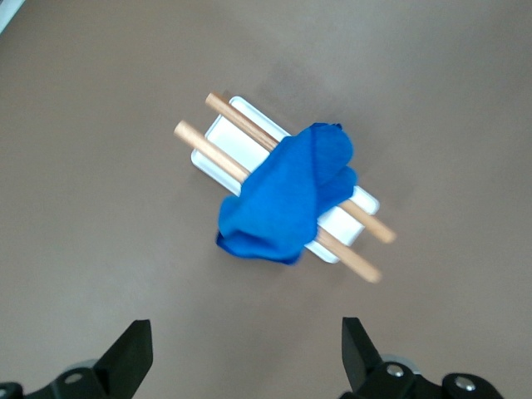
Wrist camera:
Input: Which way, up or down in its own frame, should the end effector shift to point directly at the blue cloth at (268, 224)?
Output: Go up.
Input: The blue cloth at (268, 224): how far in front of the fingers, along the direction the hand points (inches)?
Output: Roughly 5.4 in ahead of the tips.
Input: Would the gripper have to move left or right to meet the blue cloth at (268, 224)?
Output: The answer is right.
